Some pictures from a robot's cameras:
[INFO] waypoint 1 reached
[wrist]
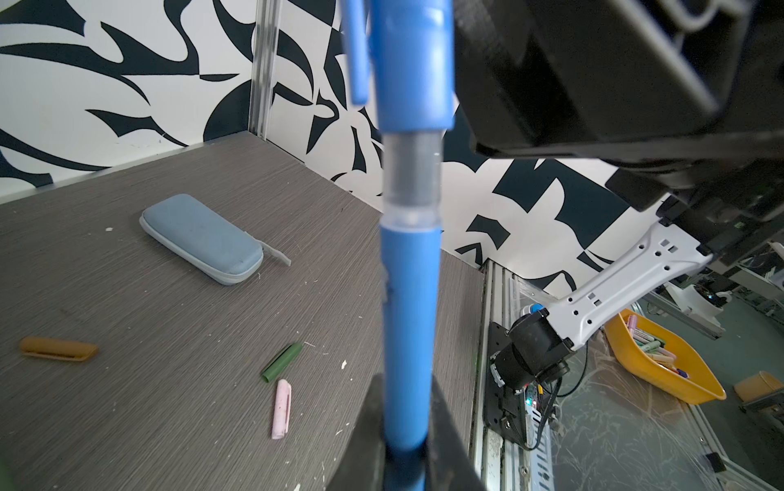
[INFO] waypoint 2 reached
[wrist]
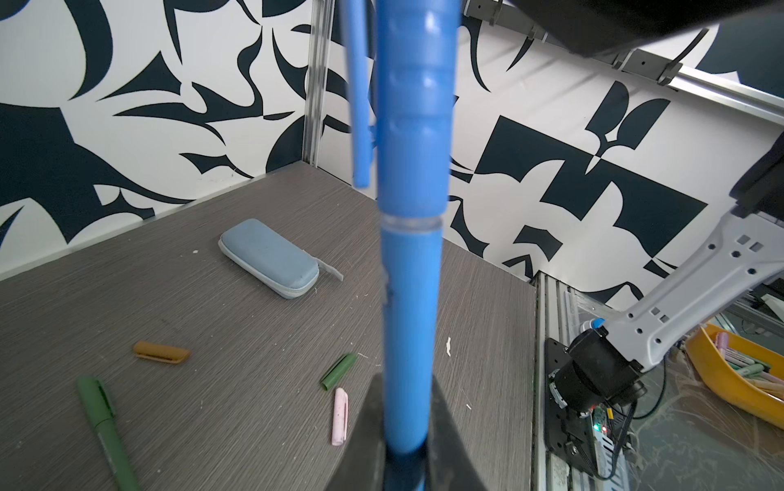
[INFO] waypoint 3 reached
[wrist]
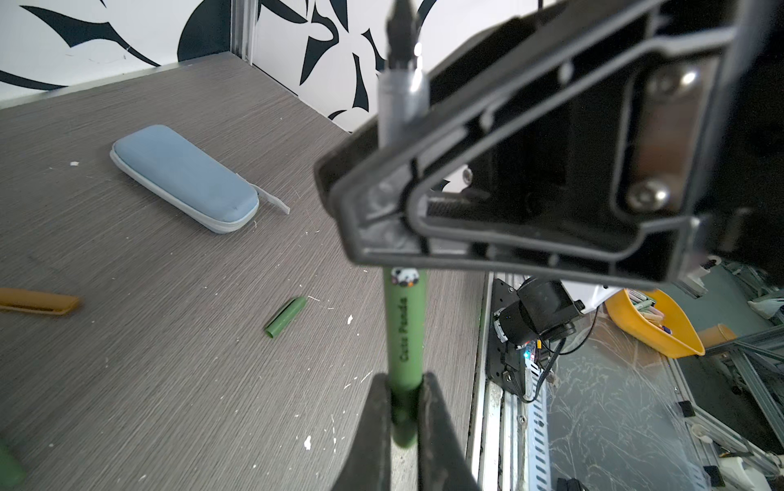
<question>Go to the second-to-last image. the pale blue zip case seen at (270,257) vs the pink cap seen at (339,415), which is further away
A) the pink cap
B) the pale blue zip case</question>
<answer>B</answer>
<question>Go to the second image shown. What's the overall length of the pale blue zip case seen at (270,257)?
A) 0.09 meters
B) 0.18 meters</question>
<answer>B</answer>
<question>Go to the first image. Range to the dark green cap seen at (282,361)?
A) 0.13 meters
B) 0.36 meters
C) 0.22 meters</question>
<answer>B</answer>
